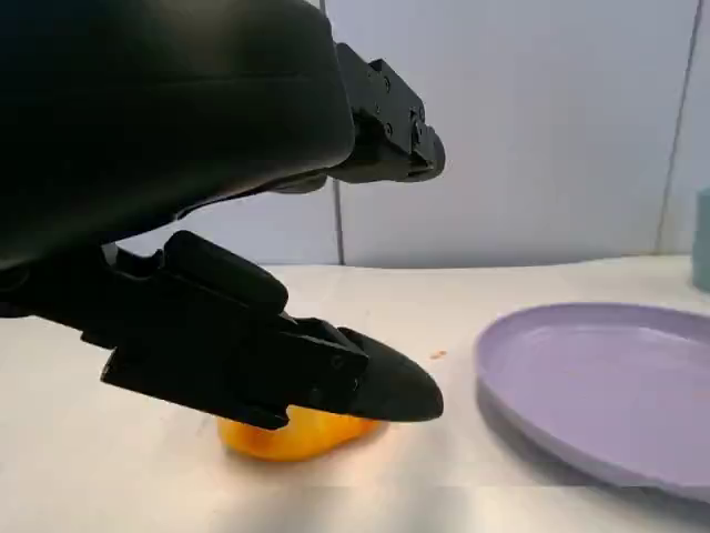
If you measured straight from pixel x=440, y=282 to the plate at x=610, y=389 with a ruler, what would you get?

20.9 cm

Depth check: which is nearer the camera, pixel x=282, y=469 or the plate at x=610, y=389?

Pixel x=282, y=469 sits closer.

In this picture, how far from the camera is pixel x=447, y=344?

33.1 cm or so.

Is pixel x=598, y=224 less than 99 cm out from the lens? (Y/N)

Y.

